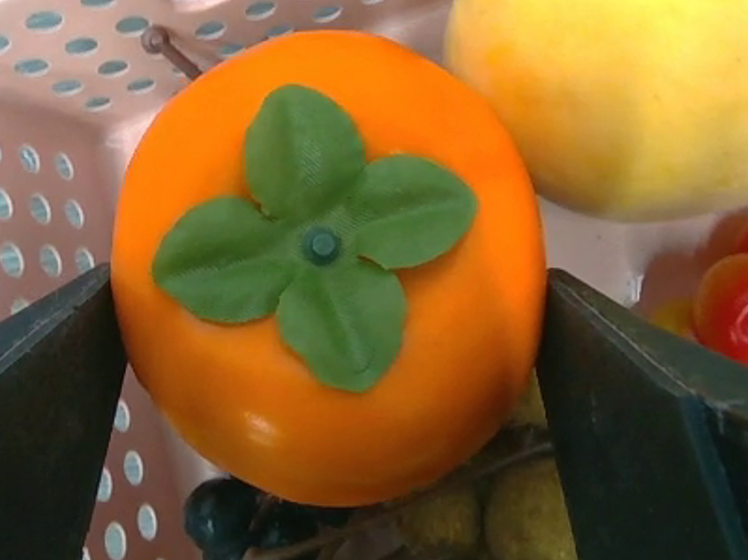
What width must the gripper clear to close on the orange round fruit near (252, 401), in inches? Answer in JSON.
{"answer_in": 2.9}
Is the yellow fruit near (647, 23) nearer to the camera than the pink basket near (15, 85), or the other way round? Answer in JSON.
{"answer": "yellow fruit"}
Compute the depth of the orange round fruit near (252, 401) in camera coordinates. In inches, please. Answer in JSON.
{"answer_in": 4.5}
